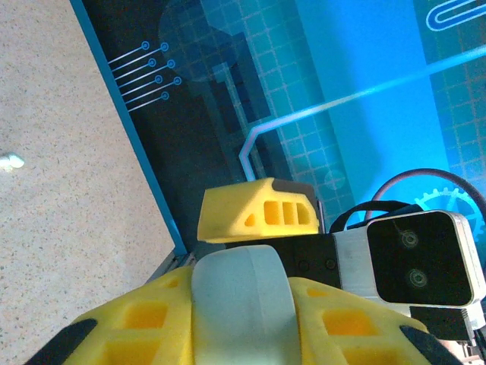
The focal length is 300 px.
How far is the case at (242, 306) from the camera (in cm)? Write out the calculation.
Real size ≈ 2.4 cm
Edge pixels: (193, 308), (294, 304)
Size in pixels = √((294 − 193)² + (308 − 304)²) = 101 px
Depth = focal length × real size / size in pixels = 300 × 2.4 / 101 = 7.1 cm
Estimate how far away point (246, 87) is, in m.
0.607
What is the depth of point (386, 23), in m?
0.537
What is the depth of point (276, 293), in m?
0.072
